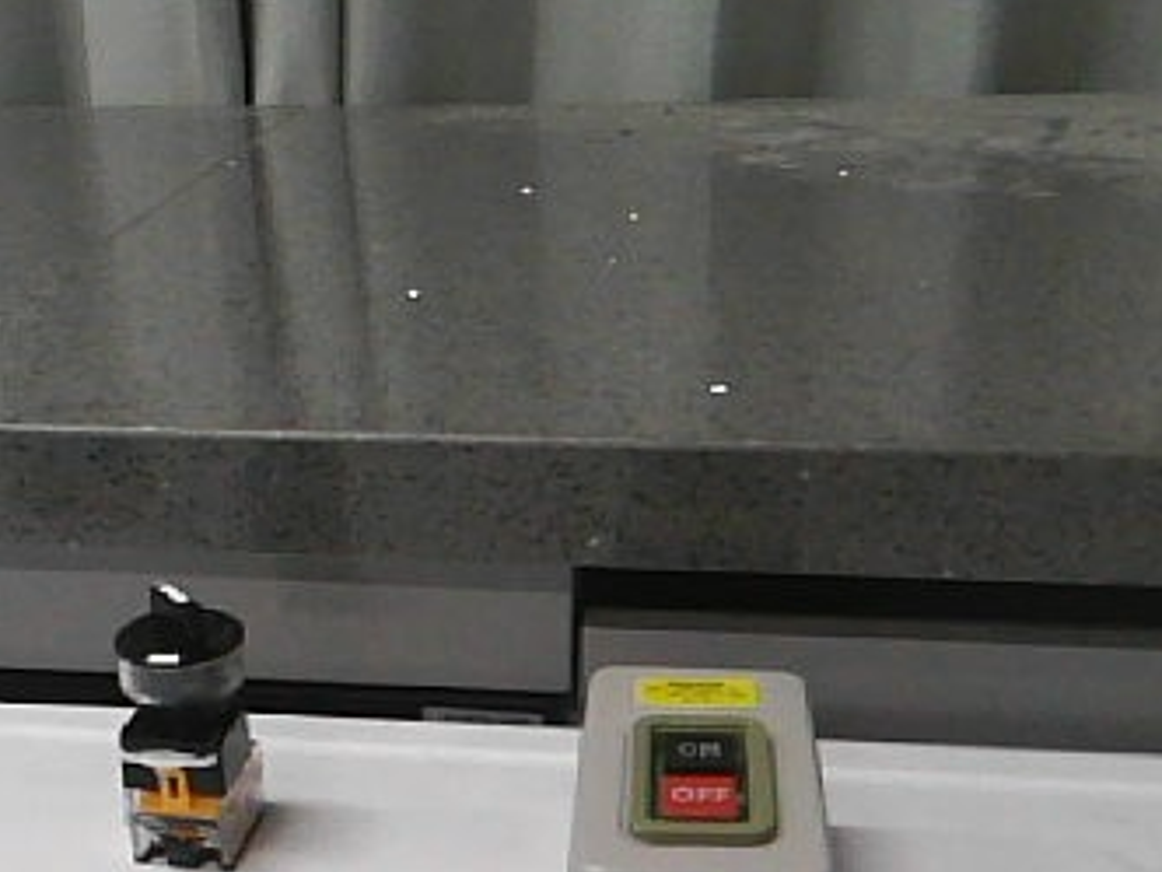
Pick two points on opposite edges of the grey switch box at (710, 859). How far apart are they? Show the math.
Real span ≈ 5.5 cm
Edge pixels: (573, 853), (831, 865)
Span in the image = √((831 − 573)² + (865 − 853)²) = 258 px
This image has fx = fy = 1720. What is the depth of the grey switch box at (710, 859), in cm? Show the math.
Depth = focal length × real span ÷ span in the image = 1720 × 5.5 ÷ 258 = 36.7 cm
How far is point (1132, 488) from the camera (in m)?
0.460
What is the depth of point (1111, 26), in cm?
101.5
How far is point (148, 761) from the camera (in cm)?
45.2
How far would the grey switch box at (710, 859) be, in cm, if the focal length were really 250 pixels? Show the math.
Depth = focal length × real span ÷ span in the image = 250 × 5.5 ÷ 258 = 5.3 cm
